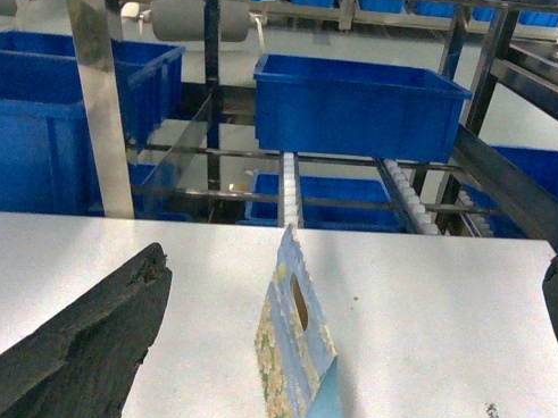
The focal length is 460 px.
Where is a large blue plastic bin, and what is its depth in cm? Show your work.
Position in the image: (388, 118)
Edges: (257, 100), (458, 118)
Size in the image = √((458 - 257)² + (118 - 100)²) = 202 px
True size ≈ 43.9 cm
Depth = focal length × true size / size in the image = 460 × 43.9 / 202 = 100.0 cm
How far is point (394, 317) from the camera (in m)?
0.491
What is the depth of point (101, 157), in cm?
53.1
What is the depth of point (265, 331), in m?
0.416
